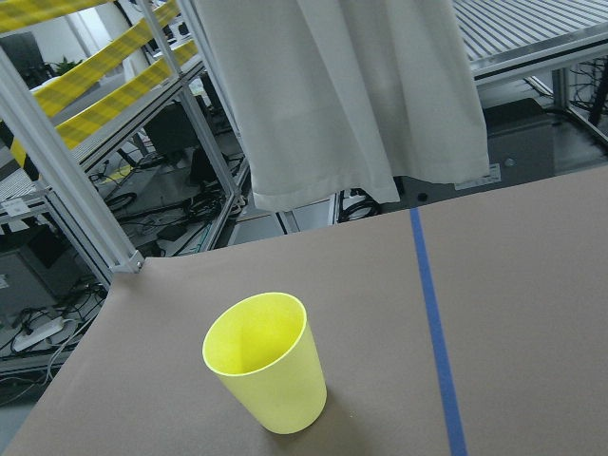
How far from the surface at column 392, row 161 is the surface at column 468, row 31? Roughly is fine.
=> 41 centimeters
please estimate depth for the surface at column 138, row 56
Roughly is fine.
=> 214 centimeters
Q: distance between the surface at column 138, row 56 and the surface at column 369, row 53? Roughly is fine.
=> 154 centimeters
